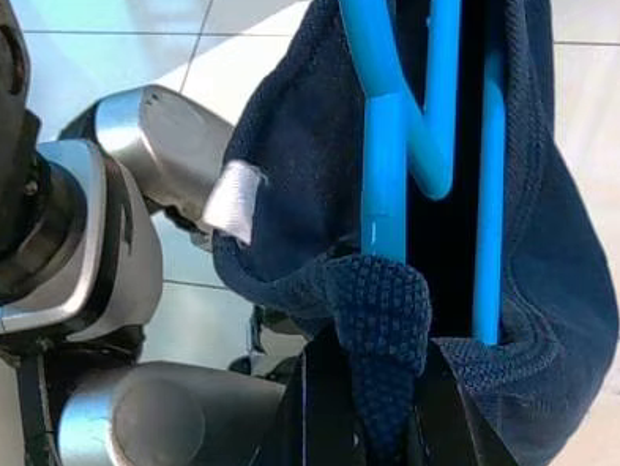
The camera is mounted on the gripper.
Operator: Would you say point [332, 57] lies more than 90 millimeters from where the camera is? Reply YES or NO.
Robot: YES.
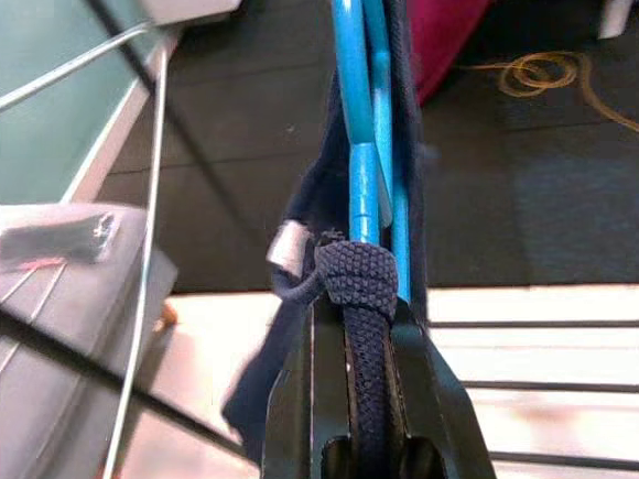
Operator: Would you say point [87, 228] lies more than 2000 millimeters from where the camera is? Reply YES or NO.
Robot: NO.
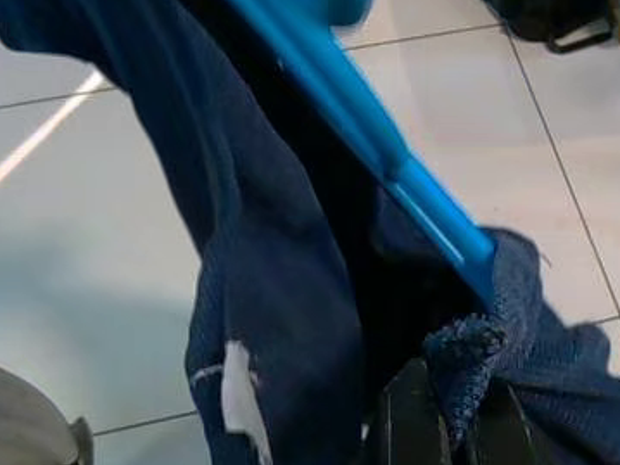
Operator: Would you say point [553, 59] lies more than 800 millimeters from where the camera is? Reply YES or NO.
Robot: YES.
